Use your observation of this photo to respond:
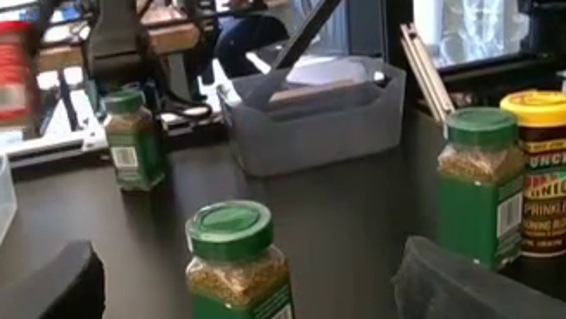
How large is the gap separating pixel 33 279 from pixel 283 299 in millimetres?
235

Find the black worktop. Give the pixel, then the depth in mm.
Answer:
(366, 236), 515 mm

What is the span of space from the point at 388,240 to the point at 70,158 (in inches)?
19.03

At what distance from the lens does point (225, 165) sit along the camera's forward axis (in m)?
0.688

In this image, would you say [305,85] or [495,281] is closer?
[495,281]

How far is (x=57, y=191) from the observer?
0.650 meters

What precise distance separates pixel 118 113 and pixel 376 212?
0.991 feet

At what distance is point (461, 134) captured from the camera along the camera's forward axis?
39.6 centimetres

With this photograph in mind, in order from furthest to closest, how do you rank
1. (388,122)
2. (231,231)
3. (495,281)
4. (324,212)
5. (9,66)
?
(388,122) > (324,212) > (9,66) > (231,231) > (495,281)

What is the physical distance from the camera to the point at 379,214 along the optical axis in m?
0.549

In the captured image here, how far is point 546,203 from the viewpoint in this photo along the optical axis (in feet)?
1.429

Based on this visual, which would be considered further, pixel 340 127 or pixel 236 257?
pixel 340 127

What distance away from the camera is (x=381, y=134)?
68.9cm

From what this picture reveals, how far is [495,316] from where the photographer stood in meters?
0.080

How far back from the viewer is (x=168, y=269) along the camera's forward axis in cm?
47.7

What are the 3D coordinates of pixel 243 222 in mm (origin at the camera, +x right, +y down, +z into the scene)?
(-21, 32, 287)

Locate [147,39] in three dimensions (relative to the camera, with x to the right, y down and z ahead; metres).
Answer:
(-0.169, -0.150, 0.685)

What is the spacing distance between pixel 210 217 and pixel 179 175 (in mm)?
388
